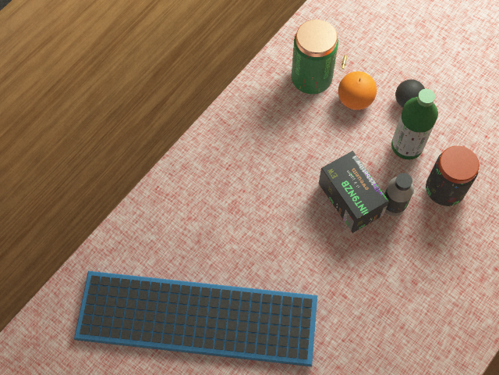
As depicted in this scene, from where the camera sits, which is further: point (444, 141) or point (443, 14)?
point (443, 14)

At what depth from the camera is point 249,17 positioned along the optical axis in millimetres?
2090

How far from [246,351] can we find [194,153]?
420 mm

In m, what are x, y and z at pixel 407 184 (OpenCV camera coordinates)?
(0.288, -0.005, 1.380)

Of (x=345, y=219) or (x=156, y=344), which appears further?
(x=345, y=219)

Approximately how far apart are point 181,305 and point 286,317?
195 millimetres

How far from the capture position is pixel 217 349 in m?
1.361

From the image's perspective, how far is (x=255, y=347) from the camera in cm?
136.2

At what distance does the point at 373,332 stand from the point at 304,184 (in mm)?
320

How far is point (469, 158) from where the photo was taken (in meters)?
1.395

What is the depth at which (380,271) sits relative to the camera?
4.699ft

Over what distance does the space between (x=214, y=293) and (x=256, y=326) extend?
10.0 cm

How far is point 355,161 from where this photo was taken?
4.741 feet

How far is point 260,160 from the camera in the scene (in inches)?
60.23

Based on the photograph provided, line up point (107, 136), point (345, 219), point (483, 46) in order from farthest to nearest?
point (107, 136) > point (483, 46) > point (345, 219)

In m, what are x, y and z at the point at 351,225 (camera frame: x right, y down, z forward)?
(0.195, 0.072, 1.447)

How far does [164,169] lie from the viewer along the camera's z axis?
1524 millimetres
